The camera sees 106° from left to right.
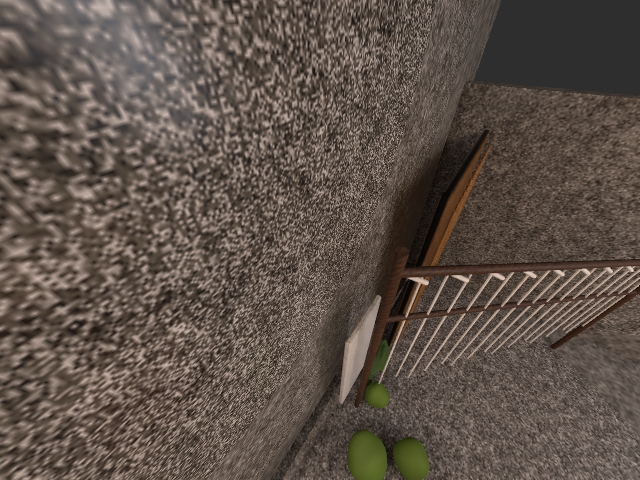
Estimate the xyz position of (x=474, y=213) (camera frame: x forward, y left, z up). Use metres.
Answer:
(2.150, -1.374, 0.236)

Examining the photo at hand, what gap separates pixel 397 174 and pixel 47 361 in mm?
1282

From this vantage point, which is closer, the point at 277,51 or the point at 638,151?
the point at 277,51

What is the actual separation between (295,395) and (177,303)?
3.683 ft

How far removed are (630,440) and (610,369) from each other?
52.7 centimetres

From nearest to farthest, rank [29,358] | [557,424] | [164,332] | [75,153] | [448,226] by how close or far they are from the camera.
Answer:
[75,153] < [29,358] < [164,332] < [448,226] < [557,424]

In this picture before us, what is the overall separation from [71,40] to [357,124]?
0.613 meters

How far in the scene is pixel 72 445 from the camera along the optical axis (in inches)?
14.96

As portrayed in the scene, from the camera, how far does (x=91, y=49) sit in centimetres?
23.7

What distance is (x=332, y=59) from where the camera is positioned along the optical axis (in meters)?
0.517

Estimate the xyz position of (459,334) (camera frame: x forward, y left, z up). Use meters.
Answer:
(2.263, -1.306, -0.885)

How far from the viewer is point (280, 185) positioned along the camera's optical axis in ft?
1.769

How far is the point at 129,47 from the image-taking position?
10.14 inches

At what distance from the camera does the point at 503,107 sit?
5.385 feet

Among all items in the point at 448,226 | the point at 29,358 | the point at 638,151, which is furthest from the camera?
the point at 638,151

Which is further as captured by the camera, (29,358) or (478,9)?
(478,9)

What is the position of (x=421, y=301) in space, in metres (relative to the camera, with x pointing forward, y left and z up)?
(2.531, -1.063, -0.644)

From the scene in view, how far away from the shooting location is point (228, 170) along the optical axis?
1.363ft

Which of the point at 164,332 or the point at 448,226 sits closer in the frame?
the point at 164,332

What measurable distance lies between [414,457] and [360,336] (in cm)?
95.8

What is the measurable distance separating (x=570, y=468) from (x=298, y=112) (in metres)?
2.676

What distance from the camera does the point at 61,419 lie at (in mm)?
351

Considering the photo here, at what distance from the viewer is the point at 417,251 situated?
2.765 metres
